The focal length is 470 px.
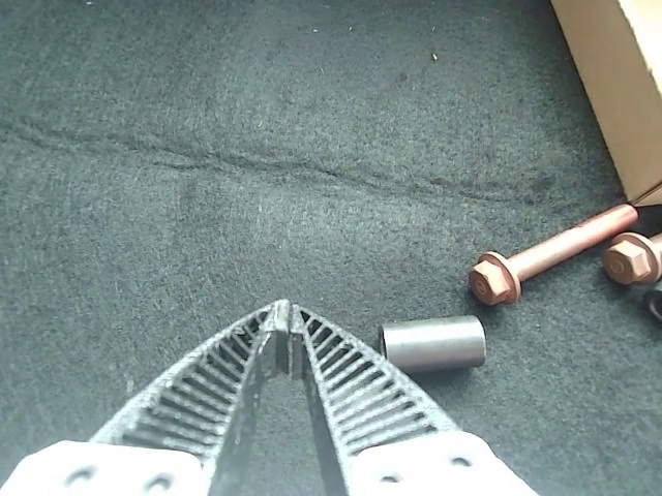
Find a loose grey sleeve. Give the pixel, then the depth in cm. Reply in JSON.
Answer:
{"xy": [434, 344], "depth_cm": 14.4}

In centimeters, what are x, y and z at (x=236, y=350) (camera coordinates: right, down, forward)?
(-2.0, 2.6, 10.9)

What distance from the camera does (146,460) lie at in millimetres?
72

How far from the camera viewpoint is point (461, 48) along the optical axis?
8.58 inches

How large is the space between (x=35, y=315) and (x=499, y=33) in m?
0.23

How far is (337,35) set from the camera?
0.22 metres

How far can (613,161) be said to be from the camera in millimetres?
195

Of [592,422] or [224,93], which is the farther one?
[224,93]

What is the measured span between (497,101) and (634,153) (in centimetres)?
5.7

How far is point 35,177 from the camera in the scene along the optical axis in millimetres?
185

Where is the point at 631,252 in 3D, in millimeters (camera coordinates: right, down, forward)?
(105, 4, 160)

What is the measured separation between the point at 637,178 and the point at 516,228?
52 mm

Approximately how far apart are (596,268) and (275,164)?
127 mm

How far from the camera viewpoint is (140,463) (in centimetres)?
7.1

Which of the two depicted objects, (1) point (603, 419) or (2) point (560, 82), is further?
(2) point (560, 82)

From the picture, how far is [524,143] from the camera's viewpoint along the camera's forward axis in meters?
0.20

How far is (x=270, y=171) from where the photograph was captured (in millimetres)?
188

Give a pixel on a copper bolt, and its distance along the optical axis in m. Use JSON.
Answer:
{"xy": [547, 253], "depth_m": 0.165}
